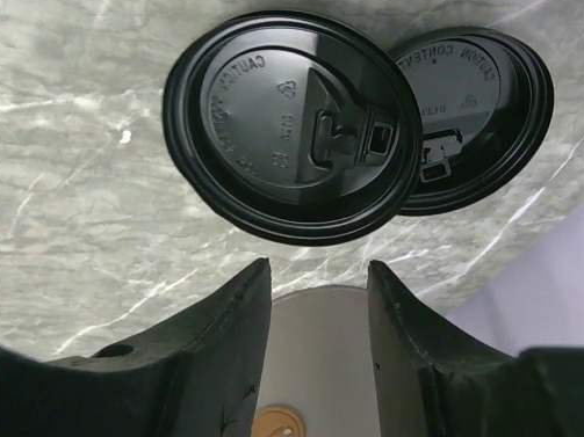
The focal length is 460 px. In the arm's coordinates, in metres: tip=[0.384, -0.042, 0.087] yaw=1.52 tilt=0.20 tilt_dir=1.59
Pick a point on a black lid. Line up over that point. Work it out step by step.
Black lid: pixel (294, 124)
Going straight down, the gripper lands at: (297, 166)
Gap right in the picture ≈ 0.000 m
Gap up in the picture ≈ 0.017 m
Picture right, in the arm's axes = (cos(yaw), sin(yaw)) = (cos(1.52), sin(1.52)) = (0.051, 0.999)
Picture up, in the arm's axes = (-sin(yaw), cos(yaw)) = (-0.999, 0.051)
Move = gap right · picture right + gap up · picture up = 0.000 · (0.051, 0.999) + 0.017 · (-0.999, 0.051) = (-0.017, 0.001) m
New position = tip + move = (0.384, -0.042) + (-0.017, 0.001) = (0.367, -0.041) m
Distance to move = √((-0.017)² + 0.001²) = 0.017 m
Lined up already (within 0.02 m)? 0.017 < 0.02, so yes
